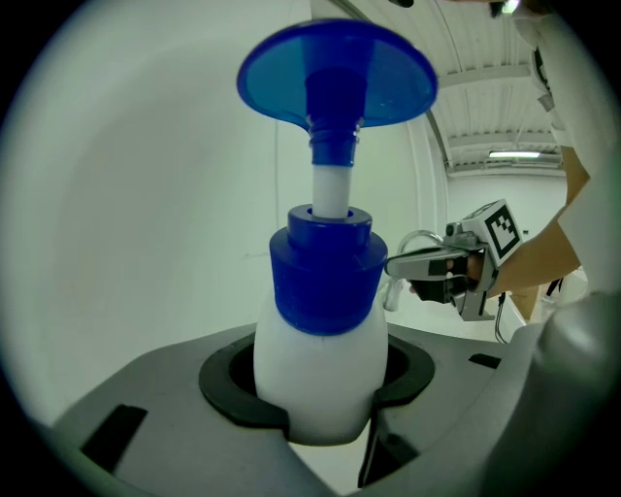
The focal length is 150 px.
Give me the range from the camera to the spot at 432,327.
=> 45.6 centimetres
For this image, is the spot at 431,186 less than 300 centimetres away from the camera? Return a boolean.
=> True
Quick check: how far is the spot at 431,186 from the spot at 236,256?
=> 184.3 centimetres
